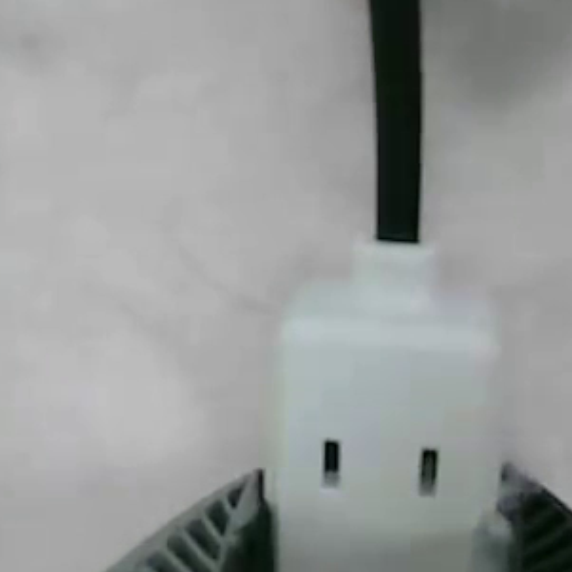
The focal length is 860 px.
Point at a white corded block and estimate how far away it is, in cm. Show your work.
Location: (384, 451)
Edges: (279, 440), (498, 455)
Span in the image = sqrt((498 - 279)**2 + (455 - 440)**2) = 220 px
True span ~ 2.7 cm
Distance from the camera = focal length * true span / span in the image = 860 * 2.7 / 220 = 10.6 cm
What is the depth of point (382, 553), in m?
0.110
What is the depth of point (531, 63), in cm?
9.5
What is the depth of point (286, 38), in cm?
9.5
